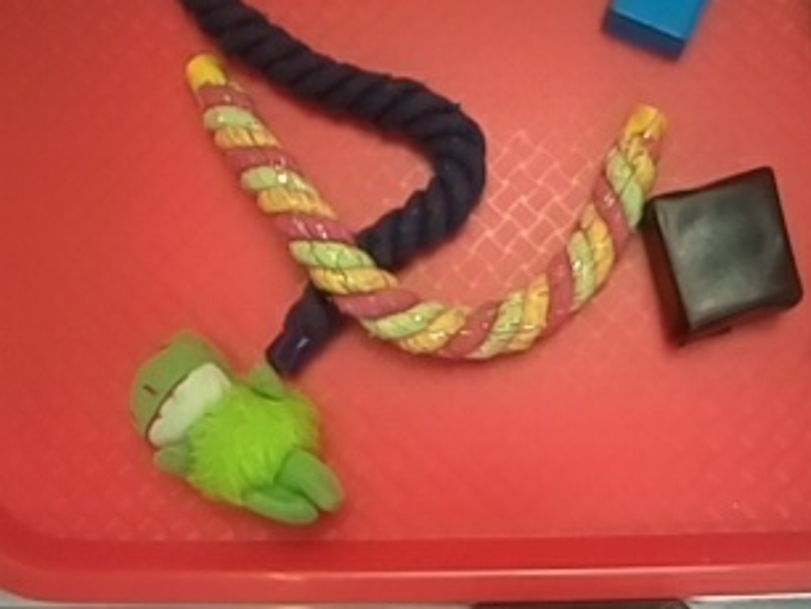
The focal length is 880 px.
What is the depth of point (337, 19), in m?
0.29
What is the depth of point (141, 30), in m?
0.29
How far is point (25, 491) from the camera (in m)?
0.28
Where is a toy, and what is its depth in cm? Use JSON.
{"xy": [242, 438], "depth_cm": 25.3}
